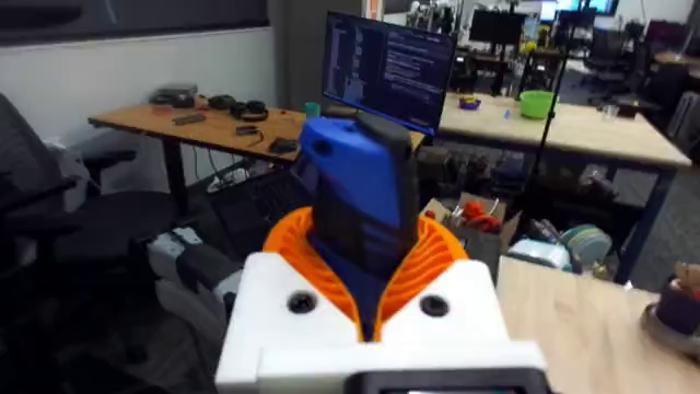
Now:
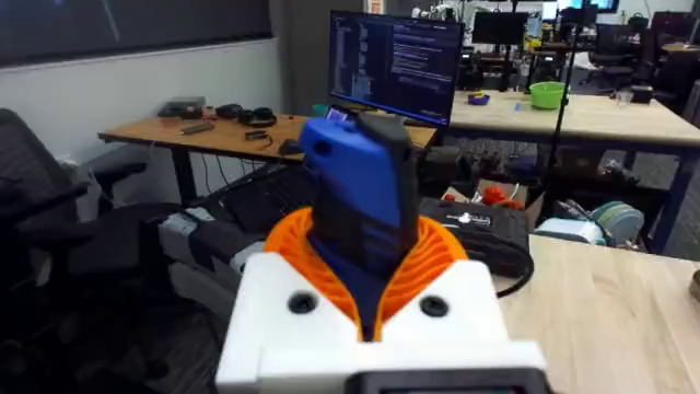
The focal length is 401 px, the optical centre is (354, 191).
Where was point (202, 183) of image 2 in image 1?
[192, 174]
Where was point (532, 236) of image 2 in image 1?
[503, 259]
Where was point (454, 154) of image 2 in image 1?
[443, 155]
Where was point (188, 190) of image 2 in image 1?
[177, 181]
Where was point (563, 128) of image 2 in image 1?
[548, 141]
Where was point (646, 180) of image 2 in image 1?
[626, 192]
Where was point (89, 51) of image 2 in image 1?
[81, 34]
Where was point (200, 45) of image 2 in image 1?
[195, 31]
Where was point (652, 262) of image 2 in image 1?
[610, 291]
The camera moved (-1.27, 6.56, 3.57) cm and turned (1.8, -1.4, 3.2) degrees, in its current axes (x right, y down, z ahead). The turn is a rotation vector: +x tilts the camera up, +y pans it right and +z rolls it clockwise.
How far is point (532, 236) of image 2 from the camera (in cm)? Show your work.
Match in image 1: (503, 259)
Lens distortion: small
Without the rotation = (503, 259) rotated by (-1.8, 1.4, -3.2) degrees = (519, 264)
Disparity in y = 264 − 236 = 28 px
Pixels from centre = 264 − 191 = 73 px
Depth = (focal length × move down − pixels from centre × move ahead) ÷ disparity = (401 × 6.56 − 73 × 3.57) ÷ 28 = (2630.56 − 260.61) ÷ 28 = 2369.95 ÷ 28 = 84.6 cm
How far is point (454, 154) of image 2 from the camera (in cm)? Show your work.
Match in image 1: (443, 155)
Lens distortion: small
Without the rotation = (443, 155) rotated by (-1.8, 1.4, -3.2) degrees = (451, 162)
Disparity in y = 162 − 154 = 8 px, too small to triangulate
Depth by eye ≈ 288.0 cm
